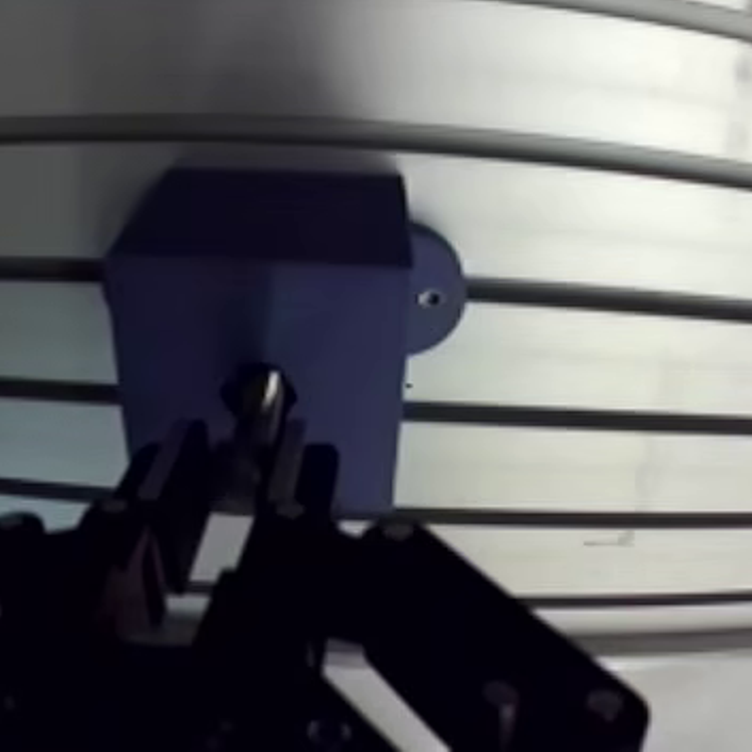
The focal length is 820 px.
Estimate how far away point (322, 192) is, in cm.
23.0
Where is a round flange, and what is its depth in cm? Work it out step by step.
Location: (437, 280)
Opposite edges: (435, 343), (440, 234)
Size in pixels = √((440 − 435)² + (343 − 234)²) = 109 px
True size ≈ 3.6 cm
Depth = focal length × true size / size in pixels = 820 × 3.6 / 109 = 27.1 cm
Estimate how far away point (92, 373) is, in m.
0.285
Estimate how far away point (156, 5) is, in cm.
21.7
